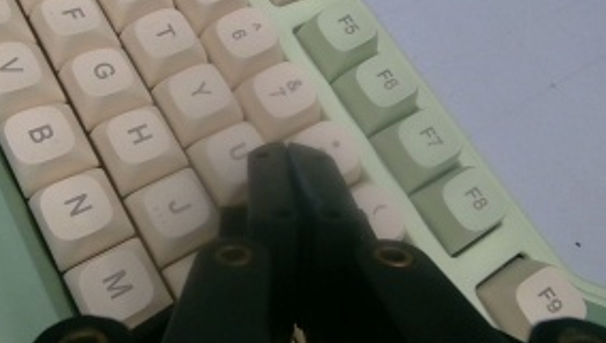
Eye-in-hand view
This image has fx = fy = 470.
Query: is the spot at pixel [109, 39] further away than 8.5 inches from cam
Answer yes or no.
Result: No.
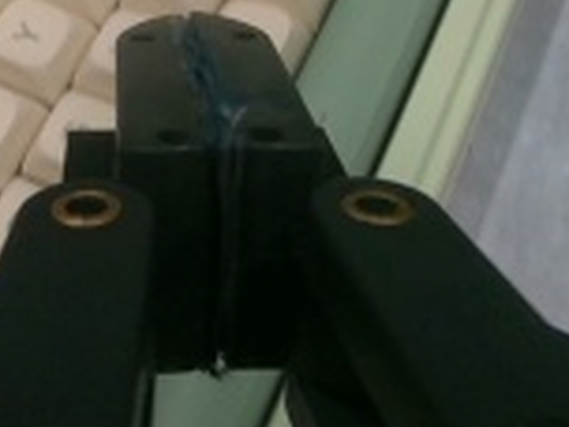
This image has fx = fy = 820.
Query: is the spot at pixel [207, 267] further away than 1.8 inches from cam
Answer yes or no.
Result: Yes.
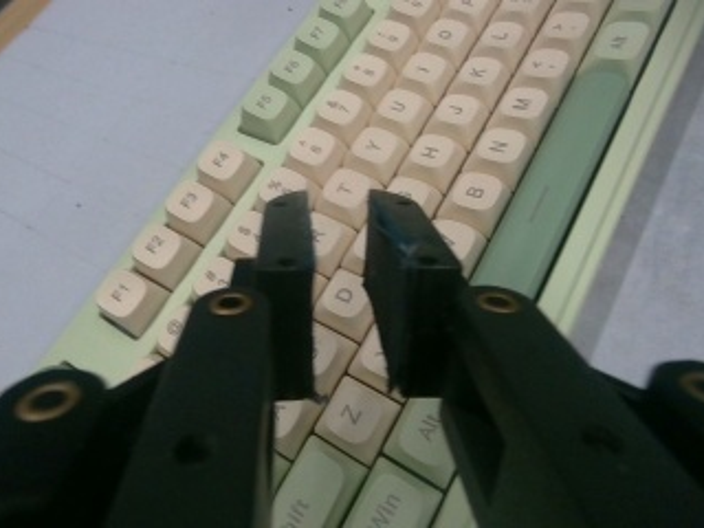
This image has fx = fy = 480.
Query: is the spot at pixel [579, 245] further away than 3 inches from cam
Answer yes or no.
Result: Yes.
